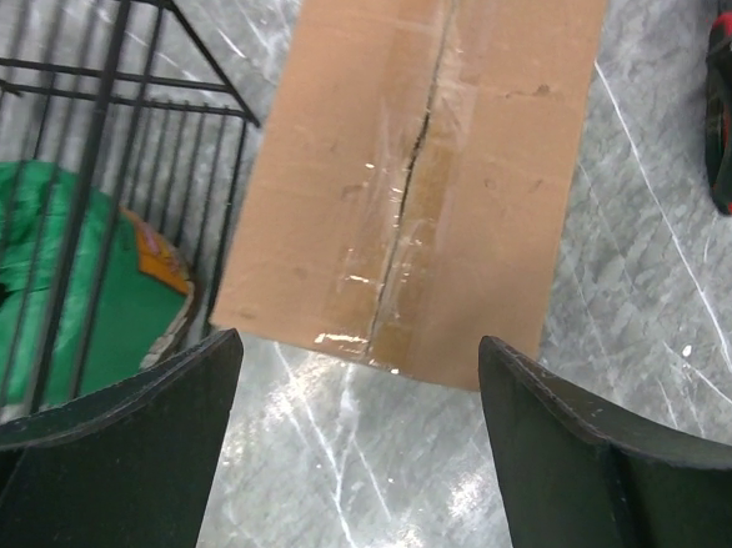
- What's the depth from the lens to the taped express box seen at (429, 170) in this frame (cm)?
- About 25.1 centimeters.
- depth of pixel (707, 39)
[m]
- About 0.356 meters.
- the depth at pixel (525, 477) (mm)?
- About 100 millimeters.
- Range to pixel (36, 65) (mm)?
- About 338 millimeters.
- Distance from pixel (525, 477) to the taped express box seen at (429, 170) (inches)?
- About 7.1 inches.
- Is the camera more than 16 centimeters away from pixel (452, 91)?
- Yes.
